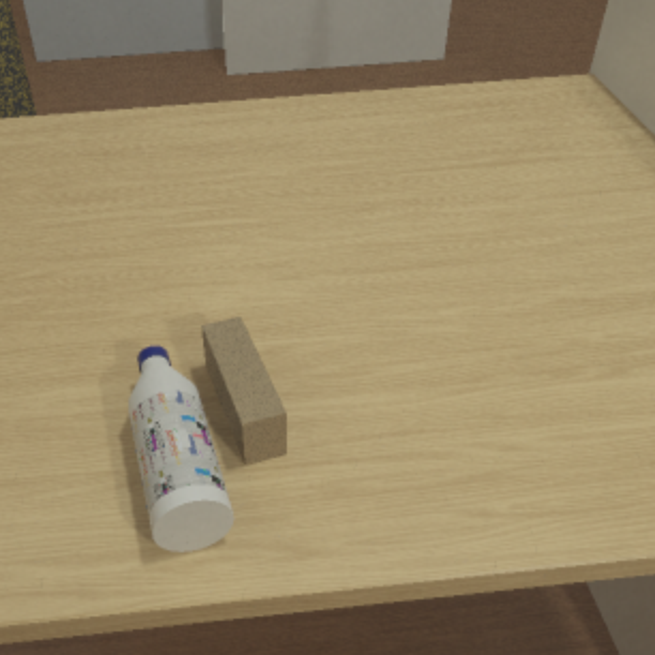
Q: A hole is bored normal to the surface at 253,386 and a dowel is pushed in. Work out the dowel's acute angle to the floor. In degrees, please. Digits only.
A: 90
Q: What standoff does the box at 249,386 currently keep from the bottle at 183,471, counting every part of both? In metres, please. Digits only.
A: 0.022
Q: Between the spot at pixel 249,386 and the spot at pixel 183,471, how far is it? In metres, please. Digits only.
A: 0.109
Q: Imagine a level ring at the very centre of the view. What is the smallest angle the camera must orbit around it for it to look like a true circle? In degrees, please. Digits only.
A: 48
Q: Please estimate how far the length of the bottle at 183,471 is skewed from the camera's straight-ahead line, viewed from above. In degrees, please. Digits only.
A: 20
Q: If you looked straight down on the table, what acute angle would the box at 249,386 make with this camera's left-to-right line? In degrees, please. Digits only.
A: 68
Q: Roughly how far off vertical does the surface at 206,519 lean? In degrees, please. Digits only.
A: 0
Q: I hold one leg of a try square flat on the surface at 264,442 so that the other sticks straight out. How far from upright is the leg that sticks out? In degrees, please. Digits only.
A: 90
